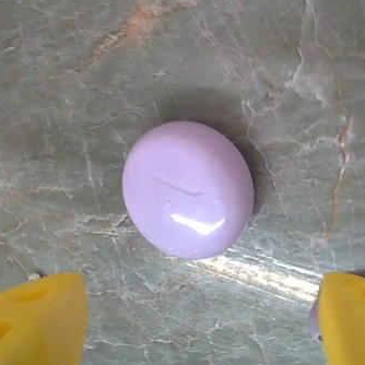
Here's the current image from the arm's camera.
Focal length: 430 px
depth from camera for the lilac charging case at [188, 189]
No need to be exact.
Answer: 14 cm.
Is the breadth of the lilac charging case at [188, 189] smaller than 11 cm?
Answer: Yes
